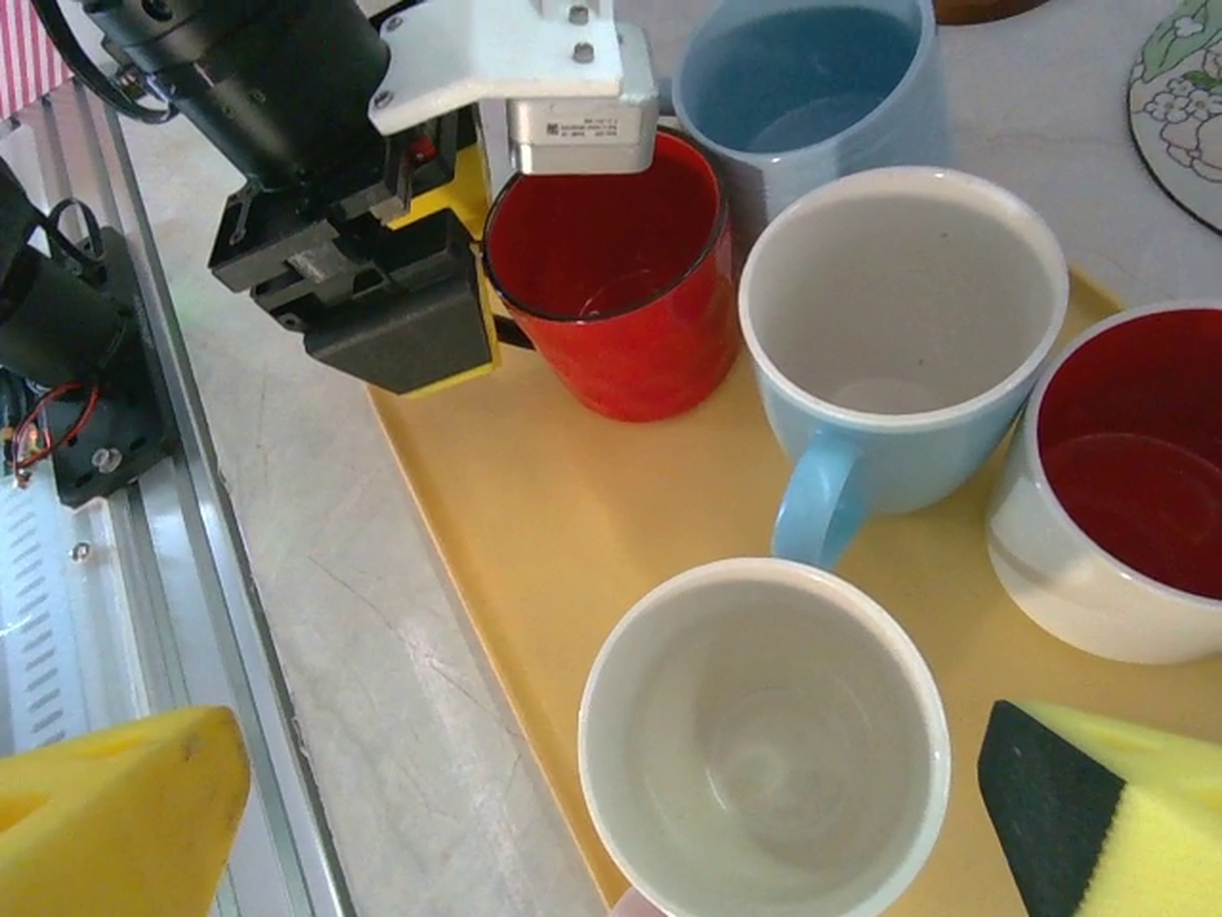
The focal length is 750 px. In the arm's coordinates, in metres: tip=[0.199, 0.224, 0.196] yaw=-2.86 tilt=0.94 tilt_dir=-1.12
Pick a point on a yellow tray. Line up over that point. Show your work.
Yellow tray: at (506, 537)
Where the gripper would land: (736, 796)
Gap right in the picture ~ -0.089 m
Gap up in the picture ~ 0.103 m
Picture right, in the arm's axes = (cos(yaw), sin(yaw)) = (cos(-2.86), sin(-2.86)) = (-0.961, -0.278)
Picture up, in the arm's axes = (-sin(yaw), cos(yaw)) = (0.278, -0.961)
Move = gap right * picture right + gap up * picture up = -0.089 * (-0.961, -0.278) + 0.103 * (0.278, -0.961) = (0.114, -0.074) m
New position = tip + move = (0.199, 0.224) + (0.114, -0.074) = (0.313, 0.150) m
Length of the move = sqrt(0.114**2 + (-0.074)**2) = 0.136 m
Lined up before moving (within 0.02 m)? 0.136 >= 0.02, so no
